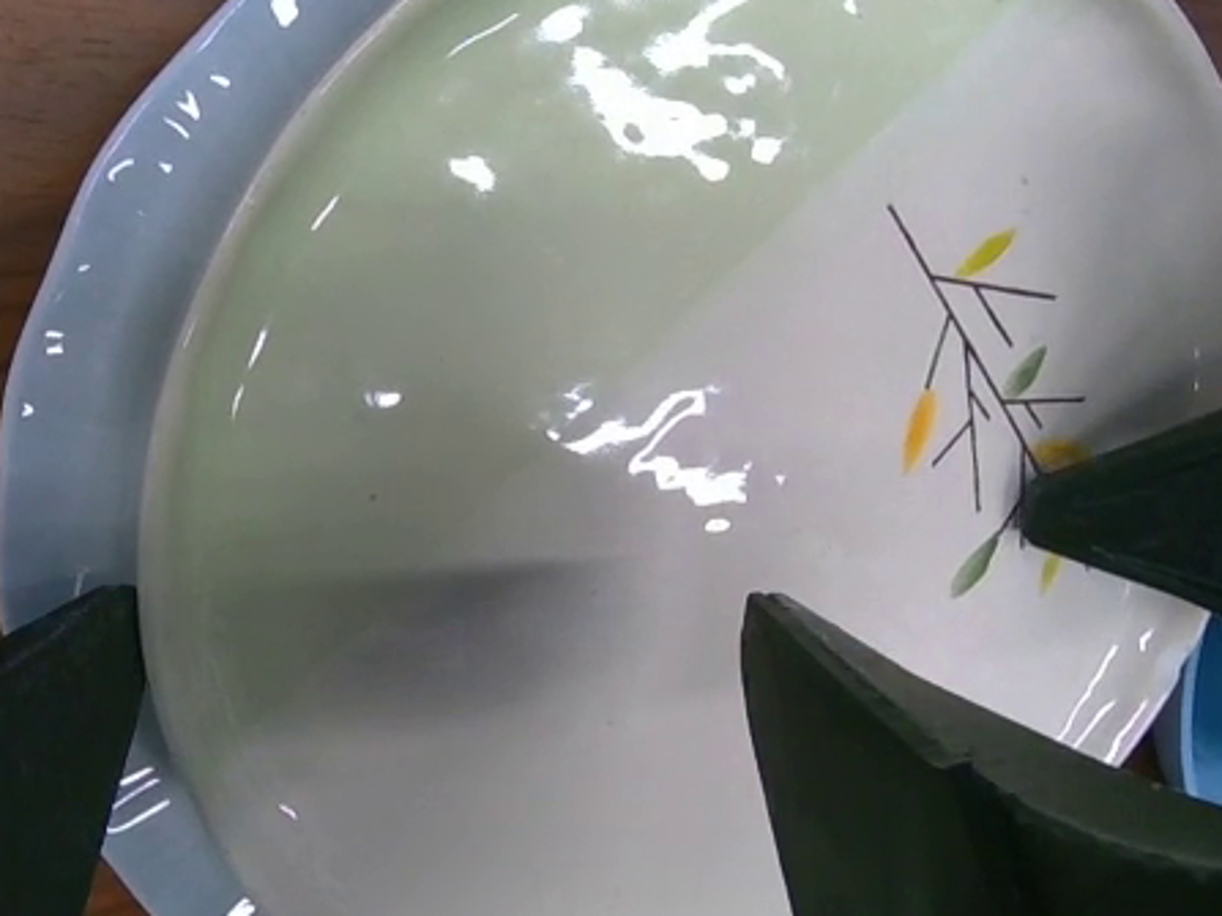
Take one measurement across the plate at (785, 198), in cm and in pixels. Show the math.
Actual span ≈ 19.8 cm
Edge pixels: (217, 835), (1185, 20)
Span in the image = √((1185 − 217)² + (835 − 20)²) = 1265 px
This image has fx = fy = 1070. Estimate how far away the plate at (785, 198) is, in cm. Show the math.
Distance from the camera = focal length × actual span / span in the image = 1070 × 19.8 / 1265 = 16.7 cm
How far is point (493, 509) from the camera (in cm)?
16.1
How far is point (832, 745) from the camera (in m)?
0.108
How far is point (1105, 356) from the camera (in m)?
0.193
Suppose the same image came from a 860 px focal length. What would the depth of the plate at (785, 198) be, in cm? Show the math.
Distance from the camera = focal length × actual span / span in the image = 860 × 19.8 / 1265 = 13.5 cm
